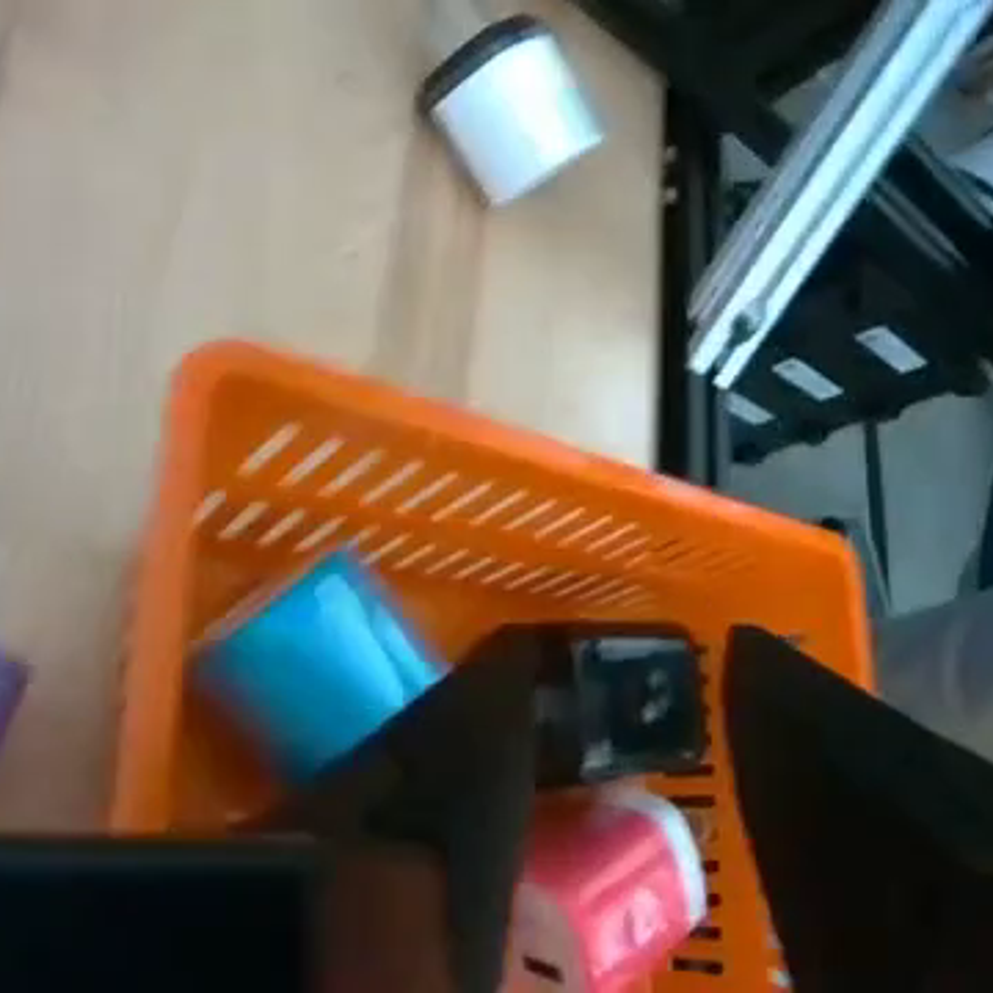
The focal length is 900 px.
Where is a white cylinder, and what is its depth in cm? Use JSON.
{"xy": [514, 108], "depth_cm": 21.1}
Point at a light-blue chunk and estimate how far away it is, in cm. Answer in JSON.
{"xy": [310, 663], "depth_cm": 13.1}
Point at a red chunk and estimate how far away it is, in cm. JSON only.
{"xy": [605, 870], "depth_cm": 15.0}
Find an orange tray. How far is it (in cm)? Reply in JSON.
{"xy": [246, 415], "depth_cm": 11.4}
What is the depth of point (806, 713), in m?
0.080
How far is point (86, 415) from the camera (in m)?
0.154
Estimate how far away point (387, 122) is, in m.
0.219
